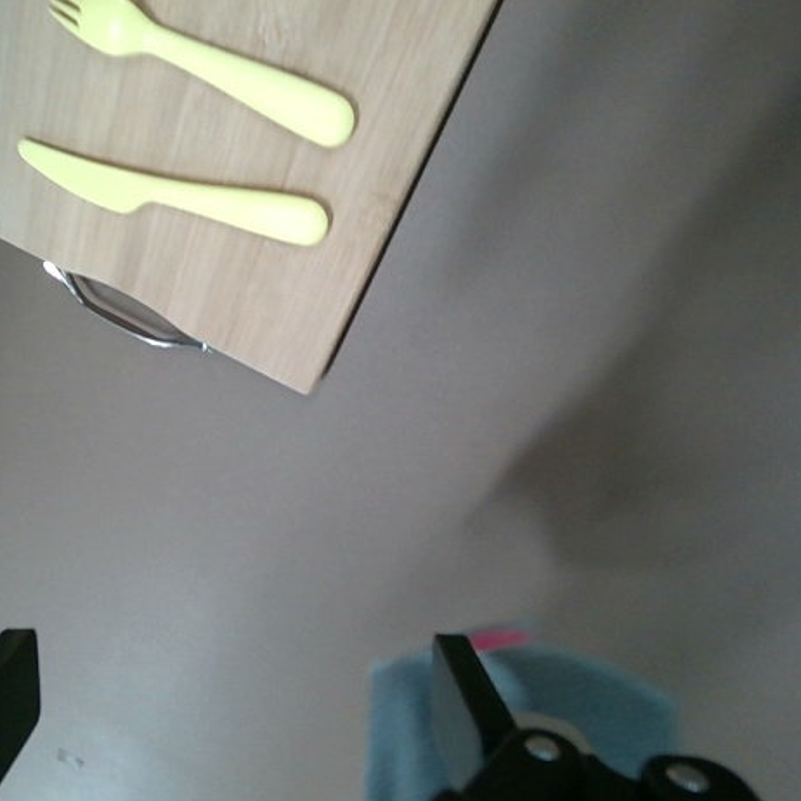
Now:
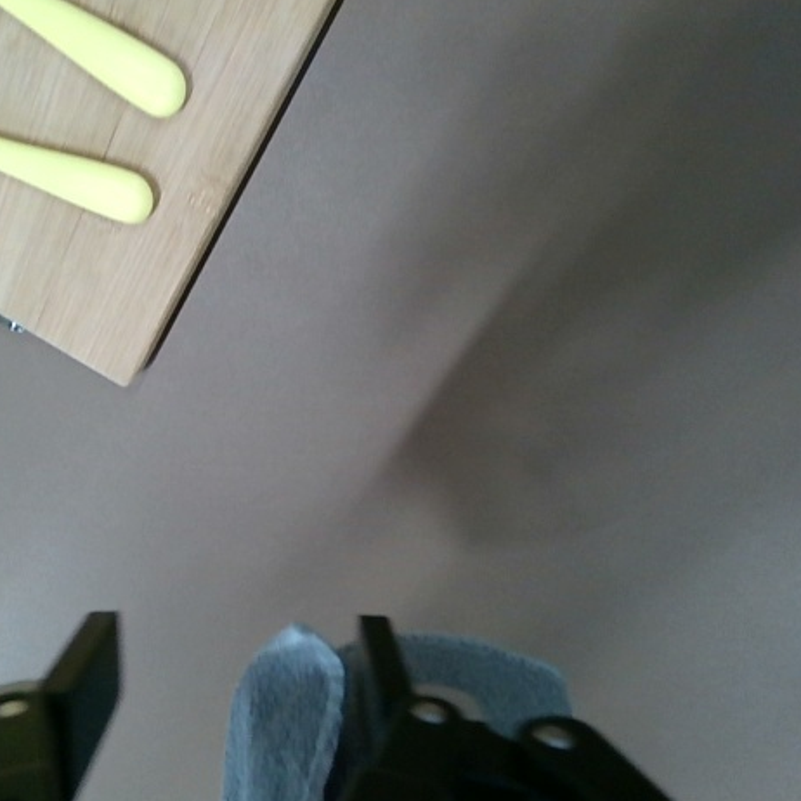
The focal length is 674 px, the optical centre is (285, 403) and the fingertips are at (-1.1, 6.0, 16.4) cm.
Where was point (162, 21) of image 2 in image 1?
[329, 61]
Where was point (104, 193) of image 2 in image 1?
[282, 220]
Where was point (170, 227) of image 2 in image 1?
[343, 245]
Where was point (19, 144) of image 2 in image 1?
[207, 187]
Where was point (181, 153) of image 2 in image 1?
[351, 176]
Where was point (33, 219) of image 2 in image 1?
[220, 250]
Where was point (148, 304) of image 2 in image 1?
[325, 316]
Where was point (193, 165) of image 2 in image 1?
[362, 186]
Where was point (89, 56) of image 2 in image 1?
[264, 102]
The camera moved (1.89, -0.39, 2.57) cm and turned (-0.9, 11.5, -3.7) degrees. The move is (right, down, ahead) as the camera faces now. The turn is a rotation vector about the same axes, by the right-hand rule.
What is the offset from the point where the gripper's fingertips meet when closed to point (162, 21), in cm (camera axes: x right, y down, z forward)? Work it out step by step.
Match in image 1: (329, 61)
Lens distortion: small
Corrected for the turn = (329, 61) rotated by (0.9, -11.5, 3.7) degrees = (216, 45)
Shift in x = 216 - 162 = 54 px
Pixels from centre = 216 - 285 = -69 px
Depth = (focal length * move right - pixels from centre * move ahead) / shift = (674 * 1.89 - (-69) * 2.57) / 54 = (1273.86 - (-177.33)) / 54 = 1451.19 / 54 = 26.9 cm
Right of the camera ≈ -5.0 cm
Down from the camera ≈ -15.4 cm
From the fingertips = (right, down, depth) - fingertips = (-5.0, -15.4, 26.9) - (-1.1, 6.0, 16.4) = (-3.9, -21.4, 10.5) cm
Would closing now pinch that exact spot? no
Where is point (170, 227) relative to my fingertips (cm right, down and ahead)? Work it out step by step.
Match in image 1: (343, 245)
Lens distortion: small
Corrected for the turn = (343, 245) rotated by (0.9, -11.5, 3.7) degrees = (218, 233)
Shift in x = 218 - 170 = 48 px
Pixels from centre = 218 - 285 = -67 px
Depth = (focal length * move right - pixels from centre * move ahead) / shift = (674 * 1.89 - (-67) * 2.57) / 48 = (1273.86 - (-172.19)) / 48 = 1446.05 / 48 = 30.1 cm
Right of the camera = (x - centre x) * depth / focal length = (170 - 285) * 30.1 / 674 = -5.1 cm
Down from the camera = (y - centre y) * depth / focal length = (227 - 403) * 30.1 / 674 = -7.9 cm
From the fingertips = (right, down, depth) - fingertips = (-5.1, -7.9, 30.1) - (-1.1, 6.0, 16.4) = (-4.0, -13.9, 13.7) cm
Would closing now pinch that exact spot? no
